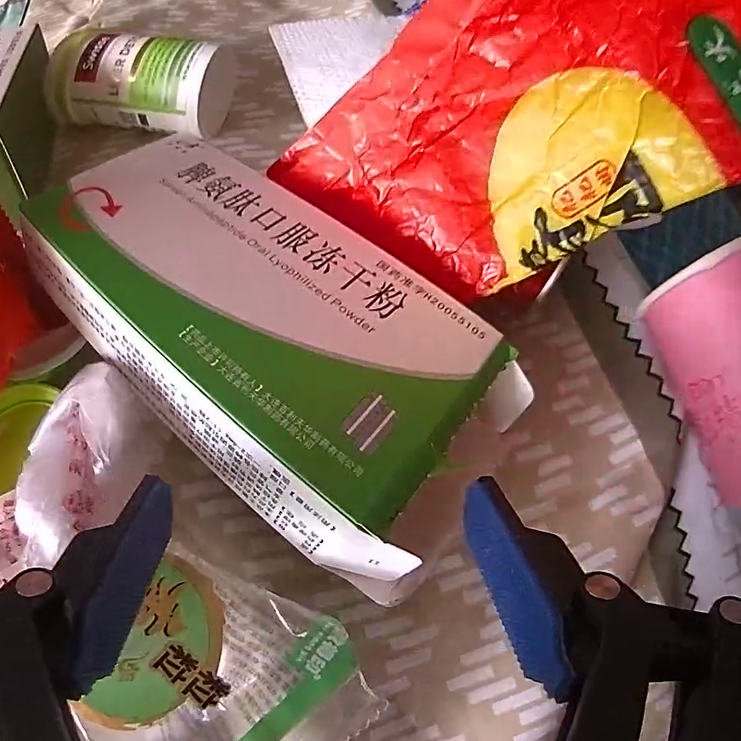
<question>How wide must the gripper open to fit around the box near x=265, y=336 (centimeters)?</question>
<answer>7.8 cm</answer>
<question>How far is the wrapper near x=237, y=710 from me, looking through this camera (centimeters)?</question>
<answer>9.4 cm</answer>
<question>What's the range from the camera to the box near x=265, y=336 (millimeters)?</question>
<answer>124 mm</answer>
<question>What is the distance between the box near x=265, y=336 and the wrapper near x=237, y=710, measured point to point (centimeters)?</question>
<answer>9.1 cm</answer>
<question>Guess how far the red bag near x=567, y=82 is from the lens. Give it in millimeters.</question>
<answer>93 mm</answer>
